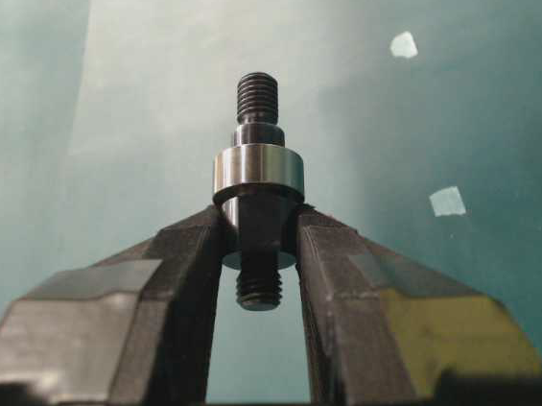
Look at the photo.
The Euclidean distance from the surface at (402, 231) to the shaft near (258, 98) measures 2.9 inches.
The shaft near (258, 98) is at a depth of 6.5 inches.
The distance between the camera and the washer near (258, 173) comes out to 6.0 inches.
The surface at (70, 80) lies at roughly 13.2 inches from the camera.
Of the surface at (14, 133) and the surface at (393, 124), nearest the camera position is the surface at (393, 124).
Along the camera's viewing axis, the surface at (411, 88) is 9.1 inches out.
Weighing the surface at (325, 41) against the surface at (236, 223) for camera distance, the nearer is the surface at (236, 223).
